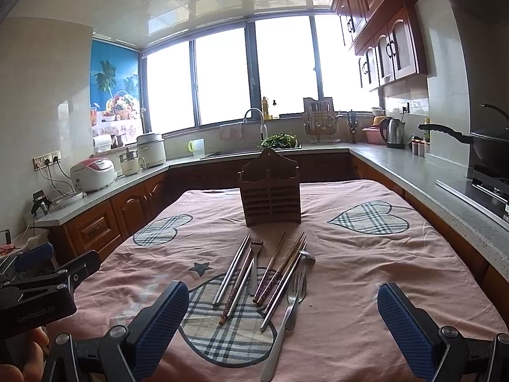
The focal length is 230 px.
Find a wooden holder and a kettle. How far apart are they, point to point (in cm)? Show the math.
Wooden holder: pixel (269, 181), depth ≈ 54.4 cm
Kettle: pixel (392, 127), depth ≈ 148.0 cm
Gap across the image ≈ 102.3 cm
Depth gap = 148.0 − 54.4 = 93.6 cm
Straight-line distance = √(gap across the image² + depth gap²) = √(102.3² + 93.6²) = 138.7 cm
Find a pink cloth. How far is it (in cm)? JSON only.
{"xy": [342, 372], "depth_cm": 19.7}
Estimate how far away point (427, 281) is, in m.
0.309
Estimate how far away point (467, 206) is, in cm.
42.8
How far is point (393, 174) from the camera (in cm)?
77.2
